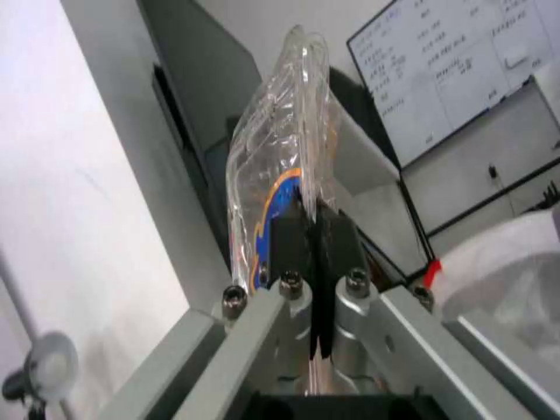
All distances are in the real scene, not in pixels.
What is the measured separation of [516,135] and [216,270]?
300.1 cm

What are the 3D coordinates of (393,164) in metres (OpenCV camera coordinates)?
(0.620, -0.183, 1.560)

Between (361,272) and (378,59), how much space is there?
2.81 meters

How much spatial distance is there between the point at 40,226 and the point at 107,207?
0.807 ft

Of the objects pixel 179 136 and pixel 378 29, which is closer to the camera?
pixel 179 136

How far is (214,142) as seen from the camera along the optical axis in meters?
0.70

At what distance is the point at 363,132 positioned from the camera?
1.46m

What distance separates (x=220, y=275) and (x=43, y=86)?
1.963 feet

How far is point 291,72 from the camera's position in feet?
0.49

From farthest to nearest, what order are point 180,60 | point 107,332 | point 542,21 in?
point 542,21 → point 107,332 → point 180,60

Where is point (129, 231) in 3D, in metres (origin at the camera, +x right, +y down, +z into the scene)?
(-0.396, 0.045, 0.734)

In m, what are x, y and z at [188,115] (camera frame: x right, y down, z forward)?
(-0.205, -0.154, 0.623)

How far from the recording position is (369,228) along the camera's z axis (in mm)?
3022

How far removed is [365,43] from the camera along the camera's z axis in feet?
8.40

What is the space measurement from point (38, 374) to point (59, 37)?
1.986ft

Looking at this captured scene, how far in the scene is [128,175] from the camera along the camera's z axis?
2.319 ft

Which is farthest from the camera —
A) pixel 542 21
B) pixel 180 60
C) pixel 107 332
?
pixel 542 21

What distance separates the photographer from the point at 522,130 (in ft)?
8.45

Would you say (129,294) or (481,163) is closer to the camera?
(129,294)

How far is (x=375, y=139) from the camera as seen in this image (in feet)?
5.00

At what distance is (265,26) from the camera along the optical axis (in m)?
2.77

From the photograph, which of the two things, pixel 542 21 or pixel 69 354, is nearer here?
pixel 69 354

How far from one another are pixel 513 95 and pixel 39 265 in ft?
10.90
